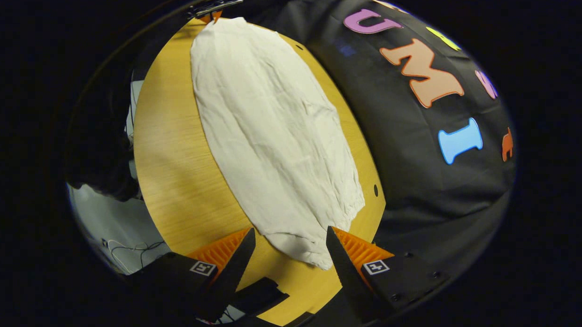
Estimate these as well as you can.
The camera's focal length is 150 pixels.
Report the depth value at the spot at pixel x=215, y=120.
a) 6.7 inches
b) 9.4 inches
a
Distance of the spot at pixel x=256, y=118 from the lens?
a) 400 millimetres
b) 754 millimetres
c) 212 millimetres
c
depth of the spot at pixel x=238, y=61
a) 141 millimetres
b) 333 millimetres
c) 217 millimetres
c
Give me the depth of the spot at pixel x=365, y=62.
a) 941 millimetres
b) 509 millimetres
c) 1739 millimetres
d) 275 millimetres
b
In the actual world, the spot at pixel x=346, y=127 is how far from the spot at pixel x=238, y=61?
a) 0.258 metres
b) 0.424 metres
b
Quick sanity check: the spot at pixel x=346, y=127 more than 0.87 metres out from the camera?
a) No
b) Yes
a
